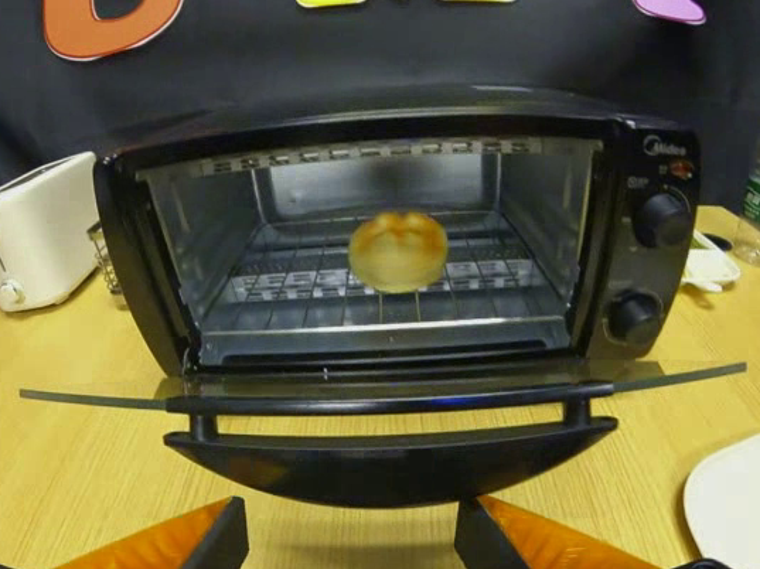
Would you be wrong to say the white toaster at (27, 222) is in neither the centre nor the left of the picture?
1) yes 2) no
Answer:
1) yes
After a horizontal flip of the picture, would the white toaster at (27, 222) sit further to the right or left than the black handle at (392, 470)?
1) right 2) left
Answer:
1) right
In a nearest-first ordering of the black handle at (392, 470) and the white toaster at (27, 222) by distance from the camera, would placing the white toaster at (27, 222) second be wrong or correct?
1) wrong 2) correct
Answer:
2) correct
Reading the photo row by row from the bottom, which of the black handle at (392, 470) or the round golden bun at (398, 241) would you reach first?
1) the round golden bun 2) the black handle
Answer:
2) the black handle
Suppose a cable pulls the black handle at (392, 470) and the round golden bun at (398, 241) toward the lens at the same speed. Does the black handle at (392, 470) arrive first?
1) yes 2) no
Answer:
1) yes
